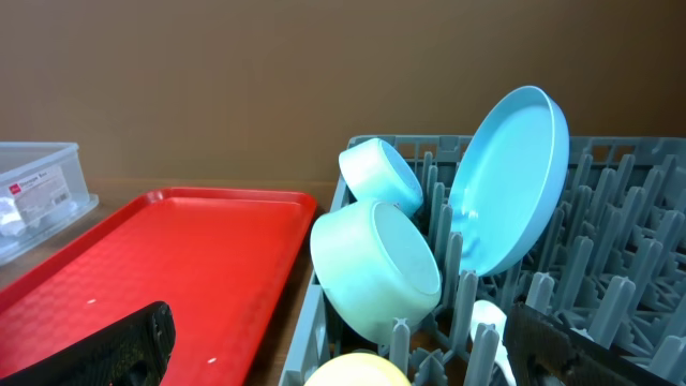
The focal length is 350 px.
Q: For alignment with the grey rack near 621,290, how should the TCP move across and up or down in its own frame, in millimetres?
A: Right: 197 millimetres; down: 92 millimetres.
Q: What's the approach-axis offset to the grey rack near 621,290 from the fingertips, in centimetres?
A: 12.1 centimetres.
